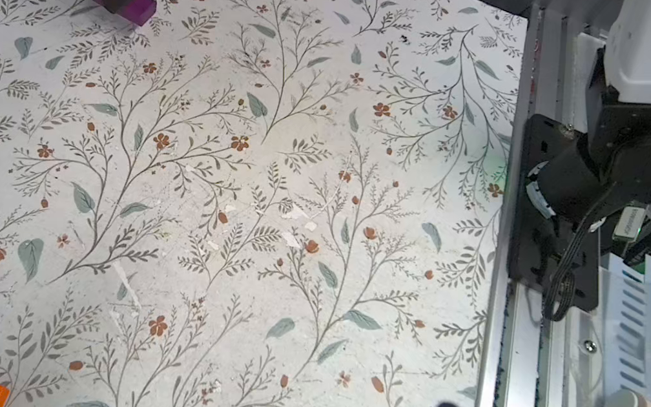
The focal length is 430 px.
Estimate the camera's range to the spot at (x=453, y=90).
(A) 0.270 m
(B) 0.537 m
(B)
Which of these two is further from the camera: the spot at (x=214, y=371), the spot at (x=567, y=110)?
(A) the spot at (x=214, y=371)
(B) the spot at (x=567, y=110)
(B)
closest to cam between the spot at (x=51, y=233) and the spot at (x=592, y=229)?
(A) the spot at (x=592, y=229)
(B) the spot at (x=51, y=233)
(B)
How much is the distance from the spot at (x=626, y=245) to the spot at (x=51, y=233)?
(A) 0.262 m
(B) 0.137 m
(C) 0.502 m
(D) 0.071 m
(C)
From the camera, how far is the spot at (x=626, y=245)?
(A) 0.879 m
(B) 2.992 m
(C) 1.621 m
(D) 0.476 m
(D)
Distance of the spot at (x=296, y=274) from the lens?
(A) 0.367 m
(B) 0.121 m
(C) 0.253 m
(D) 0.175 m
(A)
